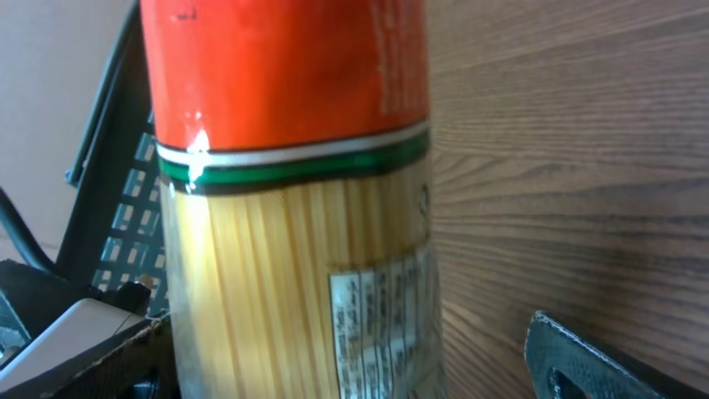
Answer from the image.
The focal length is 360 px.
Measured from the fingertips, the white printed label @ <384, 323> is 3 centimeters away.
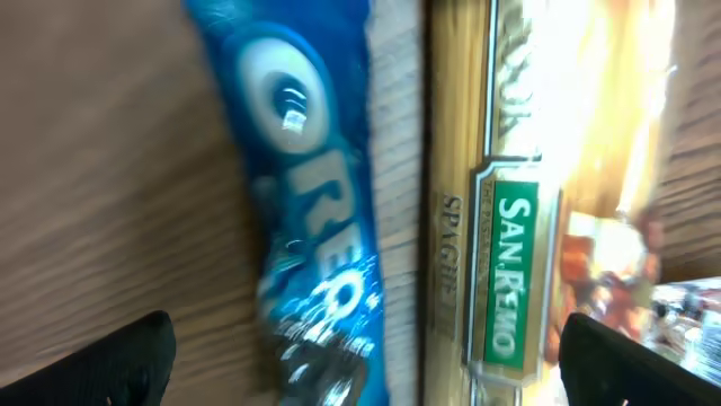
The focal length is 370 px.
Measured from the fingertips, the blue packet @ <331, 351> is 3 centimeters away.
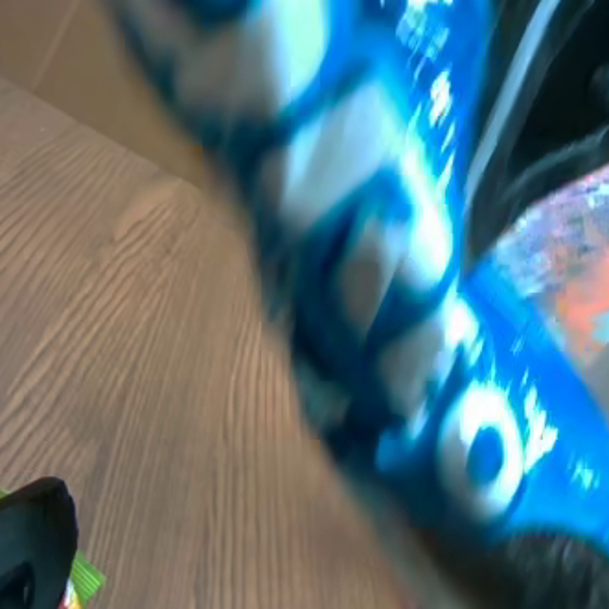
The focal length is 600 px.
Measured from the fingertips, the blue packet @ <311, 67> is 7 centimeters away.
